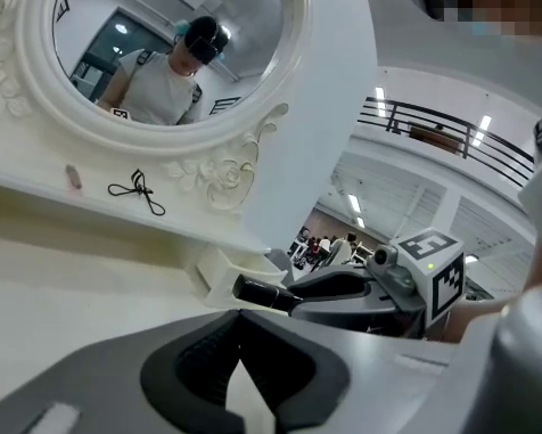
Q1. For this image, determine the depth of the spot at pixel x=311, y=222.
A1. Maybe 4896 millimeters.

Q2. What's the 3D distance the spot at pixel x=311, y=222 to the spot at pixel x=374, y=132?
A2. It's about 2847 millimeters.

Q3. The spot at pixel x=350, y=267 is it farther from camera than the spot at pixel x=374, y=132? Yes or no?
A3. no

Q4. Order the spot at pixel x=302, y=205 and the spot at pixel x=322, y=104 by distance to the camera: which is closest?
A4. The spot at pixel x=322, y=104 is the nearer one.

